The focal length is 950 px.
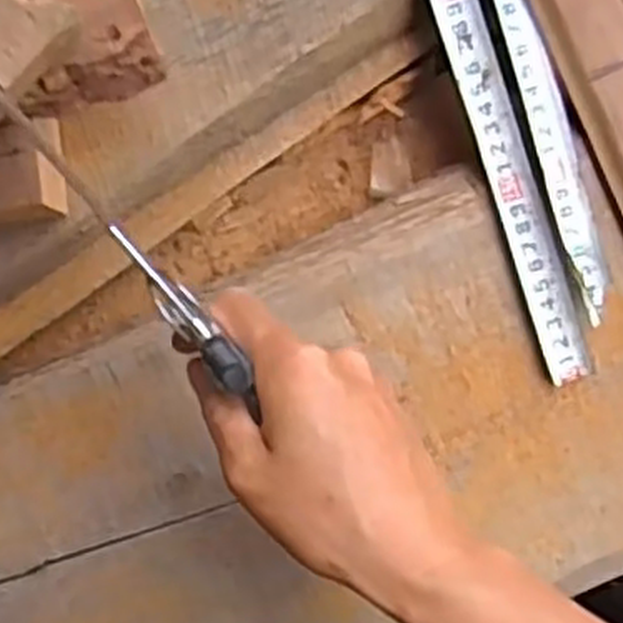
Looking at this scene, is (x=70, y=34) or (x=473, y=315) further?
(x=473, y=315)

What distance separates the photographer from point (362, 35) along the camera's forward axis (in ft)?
1.60

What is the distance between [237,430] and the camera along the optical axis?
0.35 m

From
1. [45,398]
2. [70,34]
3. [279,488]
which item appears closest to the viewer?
[279,488]

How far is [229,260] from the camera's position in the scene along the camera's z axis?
521 millimetres

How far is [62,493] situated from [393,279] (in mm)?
205

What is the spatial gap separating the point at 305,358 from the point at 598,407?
0.678ft

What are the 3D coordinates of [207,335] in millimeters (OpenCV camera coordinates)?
(-39, 9, 353)

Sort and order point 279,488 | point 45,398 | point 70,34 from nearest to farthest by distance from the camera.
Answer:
point 279,488 < point 70,34 < point 45,398

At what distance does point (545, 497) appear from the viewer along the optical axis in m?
0.49

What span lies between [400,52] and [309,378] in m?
0.22

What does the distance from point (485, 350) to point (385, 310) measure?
0.05 meters

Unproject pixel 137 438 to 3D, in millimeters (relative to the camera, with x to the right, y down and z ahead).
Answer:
(-91, 66, 484)

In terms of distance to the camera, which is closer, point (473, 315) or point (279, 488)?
point (279, 488)

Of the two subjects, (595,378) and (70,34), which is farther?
(595,378)

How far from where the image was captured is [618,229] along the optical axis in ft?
1.59

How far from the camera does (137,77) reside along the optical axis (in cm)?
42.0

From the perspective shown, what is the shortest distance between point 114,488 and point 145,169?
165 millimetres

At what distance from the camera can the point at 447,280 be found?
0.49 m

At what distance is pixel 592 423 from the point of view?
0.49 meters

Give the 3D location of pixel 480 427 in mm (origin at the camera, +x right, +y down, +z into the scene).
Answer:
(85, 60, 490)

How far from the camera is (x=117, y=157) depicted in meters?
0.47

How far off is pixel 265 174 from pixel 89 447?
175 mm
